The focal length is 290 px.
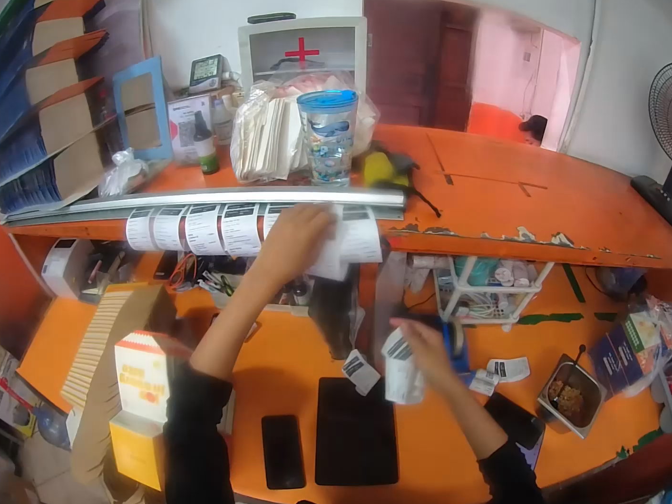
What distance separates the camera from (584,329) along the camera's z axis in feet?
2.072

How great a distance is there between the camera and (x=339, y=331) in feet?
1.914

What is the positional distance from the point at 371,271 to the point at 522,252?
0.246 m

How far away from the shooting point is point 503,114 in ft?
6.375

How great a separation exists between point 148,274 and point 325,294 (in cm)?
69.5

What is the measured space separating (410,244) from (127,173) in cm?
52.9

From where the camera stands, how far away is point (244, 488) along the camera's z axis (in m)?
0.417

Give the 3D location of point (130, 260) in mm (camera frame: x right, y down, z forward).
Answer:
(-779, 26, 912)

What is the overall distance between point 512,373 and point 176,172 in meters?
0.910

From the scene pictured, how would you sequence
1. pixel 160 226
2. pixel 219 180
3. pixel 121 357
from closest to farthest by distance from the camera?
pixel 121 357 → pixel 160 226 → pixel 219 180

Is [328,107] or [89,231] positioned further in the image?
[89,231]

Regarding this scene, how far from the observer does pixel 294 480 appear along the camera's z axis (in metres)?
0.442

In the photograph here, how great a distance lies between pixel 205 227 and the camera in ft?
1.349

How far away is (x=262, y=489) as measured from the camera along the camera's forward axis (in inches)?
16.56

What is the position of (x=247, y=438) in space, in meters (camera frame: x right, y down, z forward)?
(-0.192, 0.394, 0.509)

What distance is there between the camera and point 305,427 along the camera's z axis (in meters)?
0.538

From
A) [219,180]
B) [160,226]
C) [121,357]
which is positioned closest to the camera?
[121,357]

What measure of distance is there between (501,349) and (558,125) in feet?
2.271

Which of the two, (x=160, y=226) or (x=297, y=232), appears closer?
(x=297, y=232)

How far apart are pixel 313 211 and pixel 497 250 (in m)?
0.269

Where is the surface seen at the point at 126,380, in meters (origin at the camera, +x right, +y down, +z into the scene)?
(-0.324, 0.194, 0.333)

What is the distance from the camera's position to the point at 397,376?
0.354 metres
